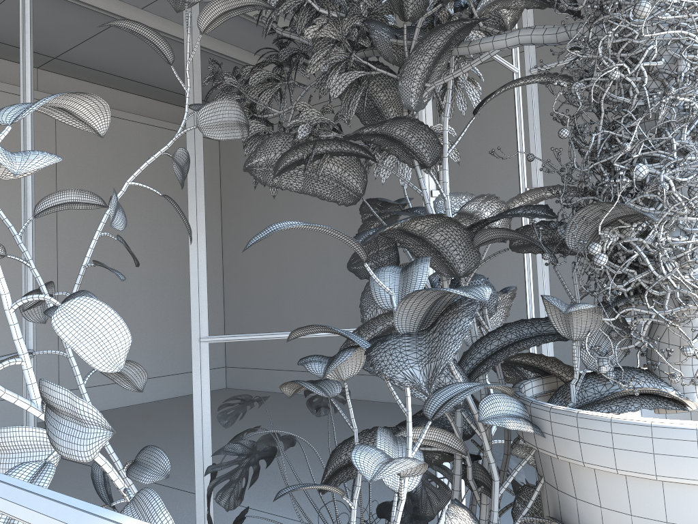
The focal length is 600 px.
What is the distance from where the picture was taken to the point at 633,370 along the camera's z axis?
1017mm

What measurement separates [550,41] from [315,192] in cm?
65

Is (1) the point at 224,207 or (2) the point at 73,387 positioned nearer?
(2) the point at 73,387

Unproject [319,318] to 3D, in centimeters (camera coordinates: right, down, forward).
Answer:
(-39, 75, 797)

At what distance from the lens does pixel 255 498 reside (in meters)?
3.93

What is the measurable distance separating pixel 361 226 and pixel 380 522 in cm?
244

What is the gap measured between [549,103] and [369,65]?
210 inches

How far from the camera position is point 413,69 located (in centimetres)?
127

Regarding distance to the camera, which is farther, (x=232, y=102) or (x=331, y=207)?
(x=331, y=207)

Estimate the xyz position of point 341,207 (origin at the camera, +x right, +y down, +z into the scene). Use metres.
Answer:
(-0.10, -0.71, 7.79)

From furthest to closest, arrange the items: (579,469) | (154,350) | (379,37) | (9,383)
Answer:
(154,350) → (9,383) → (379,37) → (579,469)

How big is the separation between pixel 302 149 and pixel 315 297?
6.70 m

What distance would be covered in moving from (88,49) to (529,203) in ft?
23.0

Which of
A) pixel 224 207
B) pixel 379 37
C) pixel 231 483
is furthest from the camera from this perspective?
pixel 224 207

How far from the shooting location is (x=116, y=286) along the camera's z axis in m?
7.79

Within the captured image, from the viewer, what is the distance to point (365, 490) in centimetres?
400

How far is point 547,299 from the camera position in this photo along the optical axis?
0.88m

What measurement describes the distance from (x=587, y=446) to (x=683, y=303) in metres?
0.27

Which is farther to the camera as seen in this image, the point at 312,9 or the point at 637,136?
the point at 312,9

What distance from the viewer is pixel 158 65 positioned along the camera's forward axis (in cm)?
769

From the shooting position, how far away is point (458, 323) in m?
0.71

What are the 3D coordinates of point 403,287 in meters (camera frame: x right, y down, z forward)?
(0.08, 0.04, 0.87)

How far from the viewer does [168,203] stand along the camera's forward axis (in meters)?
8.50
